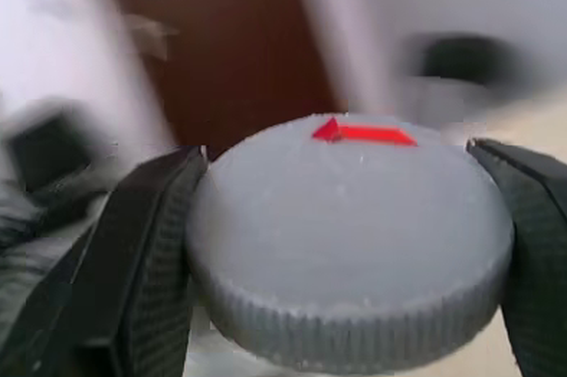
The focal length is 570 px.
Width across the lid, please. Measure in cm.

Roughly 4.6 centimetres

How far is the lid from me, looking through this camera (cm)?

Roughly 8.1 centimetres

